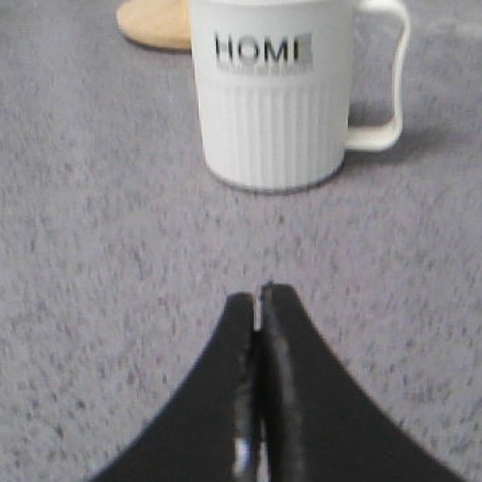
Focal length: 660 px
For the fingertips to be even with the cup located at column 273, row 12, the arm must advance 17.3 centimetres.
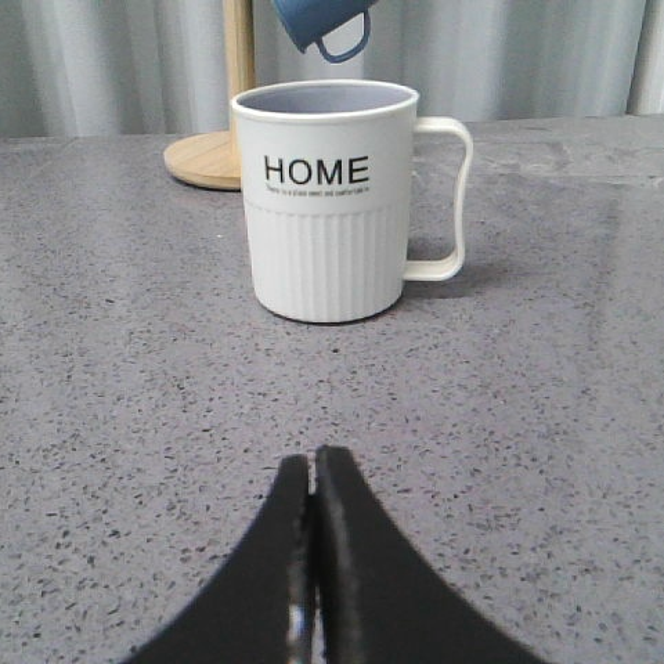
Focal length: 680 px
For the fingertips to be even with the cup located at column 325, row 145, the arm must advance 16.8 centimetres.
